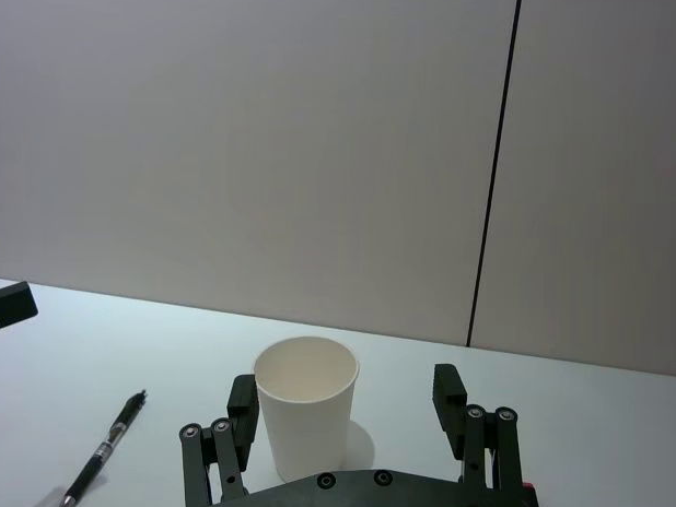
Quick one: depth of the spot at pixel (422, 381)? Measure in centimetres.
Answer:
49.8cm
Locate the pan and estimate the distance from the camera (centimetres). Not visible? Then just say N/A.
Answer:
N/A
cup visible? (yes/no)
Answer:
yes
